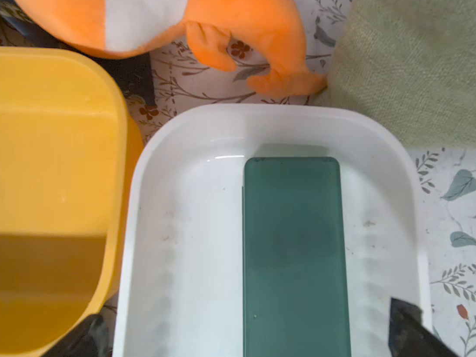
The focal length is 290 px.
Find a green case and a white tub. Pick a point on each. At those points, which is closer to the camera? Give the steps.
Green case: at (297, 330), depth ~ 17.8 cm
White tub: at (178, 342), depth ~ 20.9 cm
Compare the depths: 17.8 < 20.9
Closer to the camera: green case
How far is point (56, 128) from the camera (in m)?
0.24
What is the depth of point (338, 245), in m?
0.19
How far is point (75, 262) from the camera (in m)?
0.22
